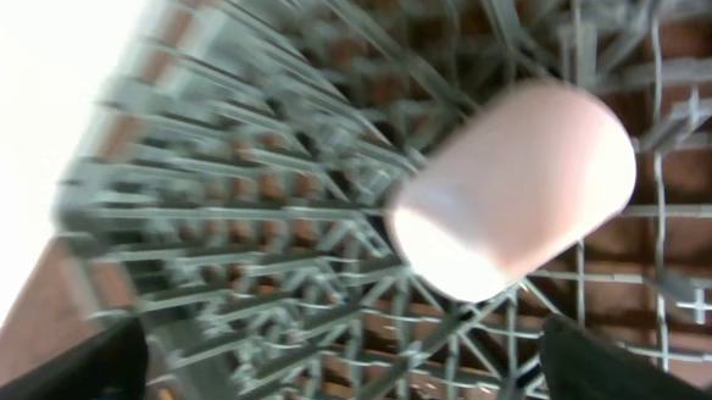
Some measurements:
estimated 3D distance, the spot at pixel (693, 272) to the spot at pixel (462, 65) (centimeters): 18.1
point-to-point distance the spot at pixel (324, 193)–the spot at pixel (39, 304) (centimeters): 53.6
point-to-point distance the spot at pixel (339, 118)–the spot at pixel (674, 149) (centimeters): 21.5
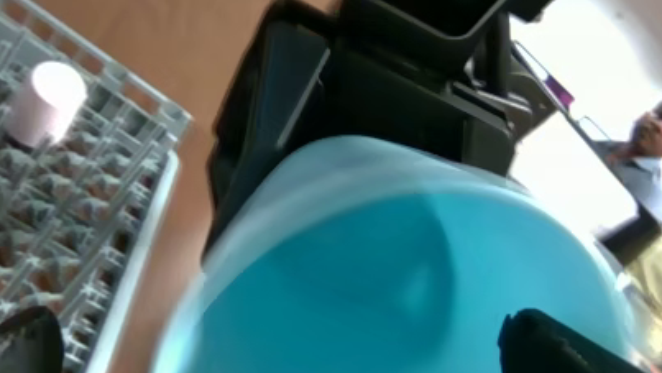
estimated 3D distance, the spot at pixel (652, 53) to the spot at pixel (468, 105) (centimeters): 404.1
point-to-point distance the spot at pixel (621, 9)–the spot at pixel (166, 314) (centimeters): 367.8
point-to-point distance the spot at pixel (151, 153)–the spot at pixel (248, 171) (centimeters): 66.7
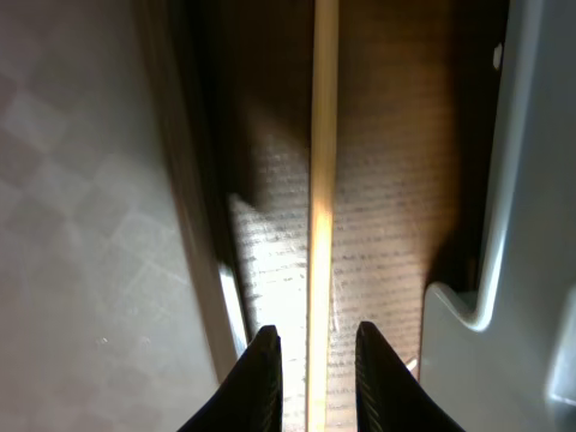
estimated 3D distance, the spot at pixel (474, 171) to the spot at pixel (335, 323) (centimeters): 7.1
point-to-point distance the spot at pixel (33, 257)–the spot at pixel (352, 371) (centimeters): 9.8
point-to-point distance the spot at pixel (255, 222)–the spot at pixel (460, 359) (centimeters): 7.8
